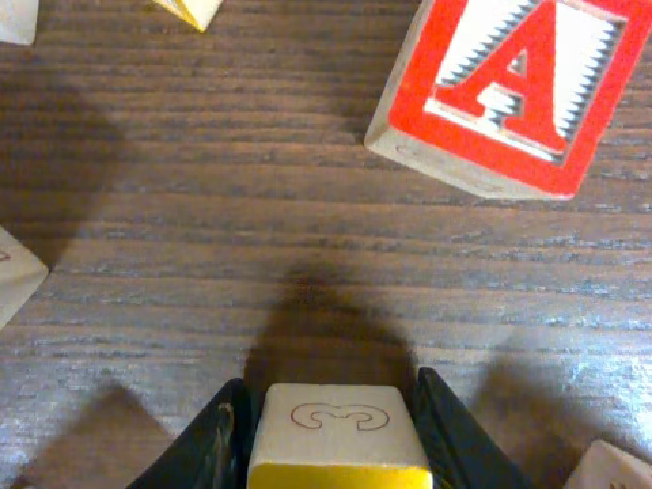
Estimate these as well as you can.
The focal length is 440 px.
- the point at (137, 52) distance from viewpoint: 3.6 in
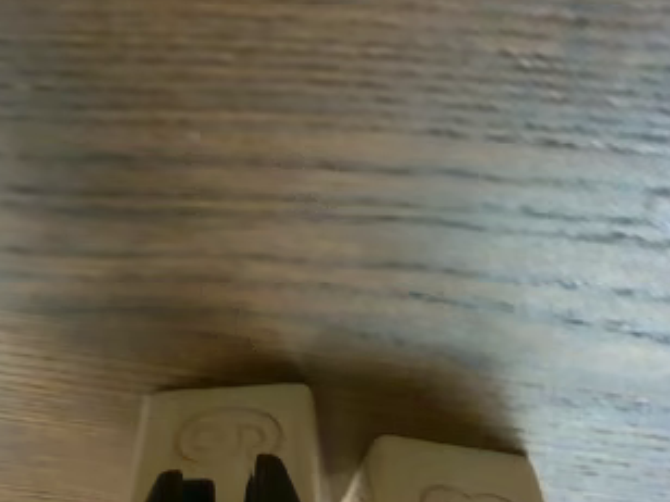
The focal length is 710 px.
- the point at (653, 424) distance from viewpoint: 5.2 in
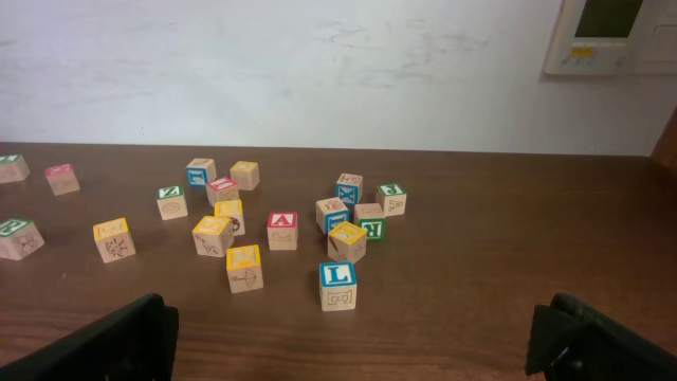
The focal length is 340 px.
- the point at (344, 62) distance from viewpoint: 22.3 in
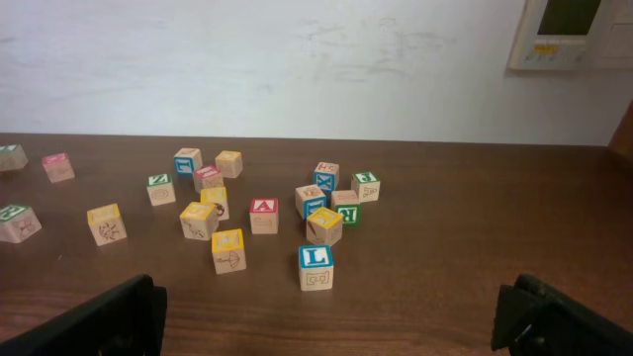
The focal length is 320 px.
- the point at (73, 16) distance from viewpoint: 21.2 in
